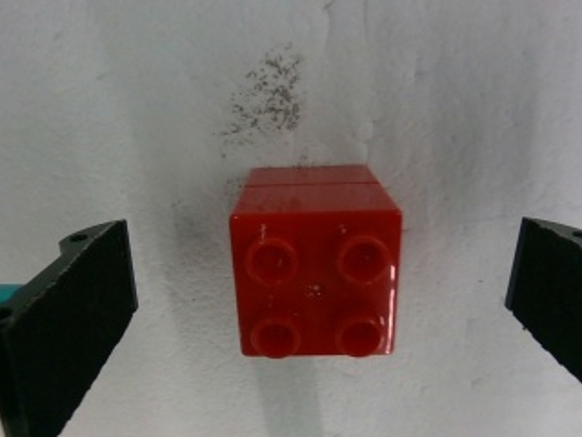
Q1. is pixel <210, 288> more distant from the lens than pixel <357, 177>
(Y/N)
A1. Y.

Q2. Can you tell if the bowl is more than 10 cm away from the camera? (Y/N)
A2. This image doesn't seem to have a bowl in it.

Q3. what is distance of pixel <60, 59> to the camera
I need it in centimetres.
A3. About 9.9 cm.

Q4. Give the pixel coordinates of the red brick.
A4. <315, 263>

